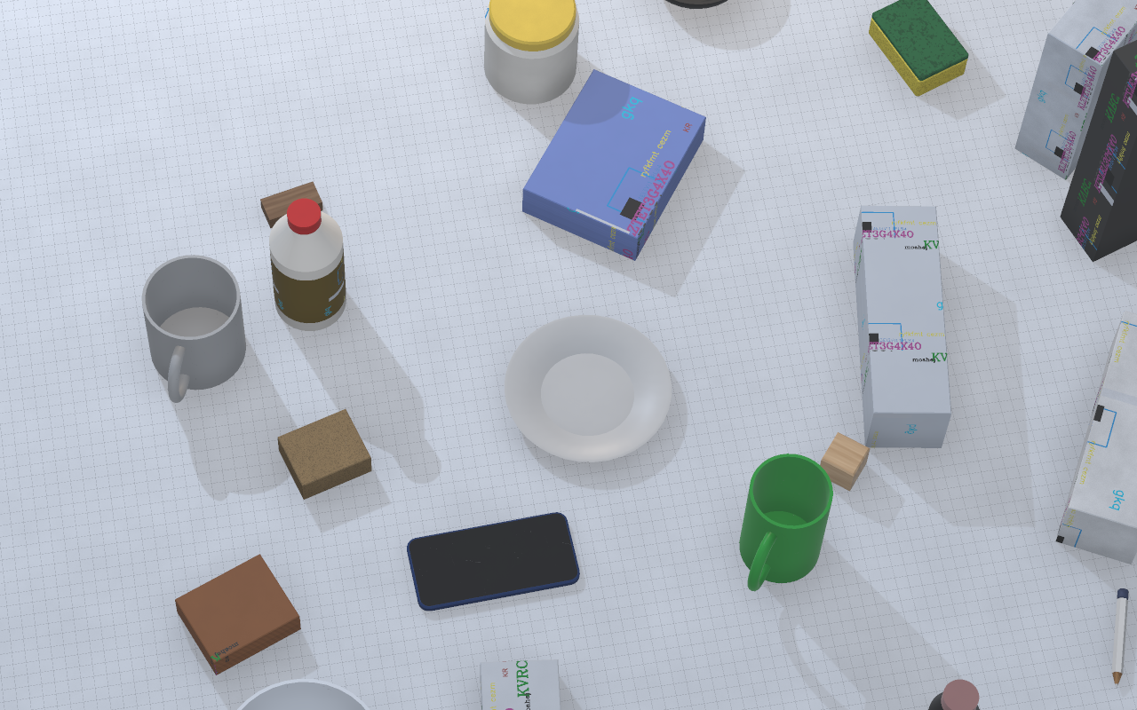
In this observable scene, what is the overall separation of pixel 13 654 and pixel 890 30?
40.36 inches

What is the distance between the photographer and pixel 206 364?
2.874 metres

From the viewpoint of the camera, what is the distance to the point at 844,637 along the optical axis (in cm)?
281.5

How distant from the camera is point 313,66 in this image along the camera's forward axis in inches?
121.54

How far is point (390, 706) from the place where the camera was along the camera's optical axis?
9.089 ft

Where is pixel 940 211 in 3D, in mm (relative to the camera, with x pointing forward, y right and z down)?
(3031, 352, -136)

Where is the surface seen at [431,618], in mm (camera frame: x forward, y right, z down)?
(2811, -121, 231)

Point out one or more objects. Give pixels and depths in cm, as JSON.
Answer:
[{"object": "bottle", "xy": [307, 267], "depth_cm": 284.9}, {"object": "mug", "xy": [194, 323], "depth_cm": 294.1}]

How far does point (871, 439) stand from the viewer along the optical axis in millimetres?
2892

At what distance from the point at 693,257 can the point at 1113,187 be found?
0.394m

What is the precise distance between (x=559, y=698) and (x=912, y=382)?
43.1 centimetres

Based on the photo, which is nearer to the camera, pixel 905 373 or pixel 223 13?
pixel 905 373

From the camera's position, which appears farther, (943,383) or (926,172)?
(926,172)

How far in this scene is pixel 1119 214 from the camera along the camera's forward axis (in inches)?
115.94

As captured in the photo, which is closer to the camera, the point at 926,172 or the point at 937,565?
the point at 937,565

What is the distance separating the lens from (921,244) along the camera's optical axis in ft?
9.620

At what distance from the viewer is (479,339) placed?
116.05 inches

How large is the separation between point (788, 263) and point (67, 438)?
0.686m
